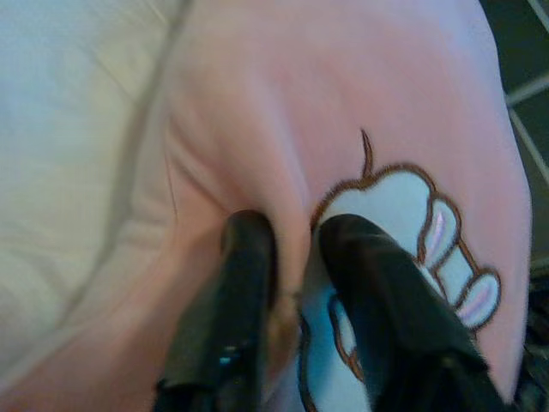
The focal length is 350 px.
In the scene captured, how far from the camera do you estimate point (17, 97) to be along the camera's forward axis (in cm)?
15.1

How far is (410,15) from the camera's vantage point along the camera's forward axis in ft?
0.431

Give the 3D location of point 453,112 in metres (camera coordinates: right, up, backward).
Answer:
(0.068, 0.037, -0.135)

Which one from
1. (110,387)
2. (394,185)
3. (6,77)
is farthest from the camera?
(6,77)

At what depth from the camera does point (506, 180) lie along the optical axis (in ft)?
0.458

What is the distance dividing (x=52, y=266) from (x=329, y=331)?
10.8cm

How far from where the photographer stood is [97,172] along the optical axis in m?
0.168

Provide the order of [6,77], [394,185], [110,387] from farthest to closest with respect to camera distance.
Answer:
[6,77] > [394,185] > [110,387]

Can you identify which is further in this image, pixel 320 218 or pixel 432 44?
pixel 432 44

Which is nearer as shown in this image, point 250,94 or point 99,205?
point 250,94

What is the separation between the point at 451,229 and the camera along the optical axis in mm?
126

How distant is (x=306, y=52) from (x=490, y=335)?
11.9 cm

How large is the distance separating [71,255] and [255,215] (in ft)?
0.308

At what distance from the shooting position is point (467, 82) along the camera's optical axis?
0.139 m

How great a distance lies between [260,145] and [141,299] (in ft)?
0.183

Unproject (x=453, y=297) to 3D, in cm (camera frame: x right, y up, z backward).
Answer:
(6.3, -3.2, -12.4)

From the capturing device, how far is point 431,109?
13.1cm

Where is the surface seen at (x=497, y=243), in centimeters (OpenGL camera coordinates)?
(8.5, -1.4, -13.4)

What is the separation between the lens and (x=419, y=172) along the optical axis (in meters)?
0.124

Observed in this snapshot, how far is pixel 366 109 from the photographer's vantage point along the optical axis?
117mm

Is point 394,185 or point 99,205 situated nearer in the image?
point 394,185

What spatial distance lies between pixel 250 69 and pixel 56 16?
0.140 m
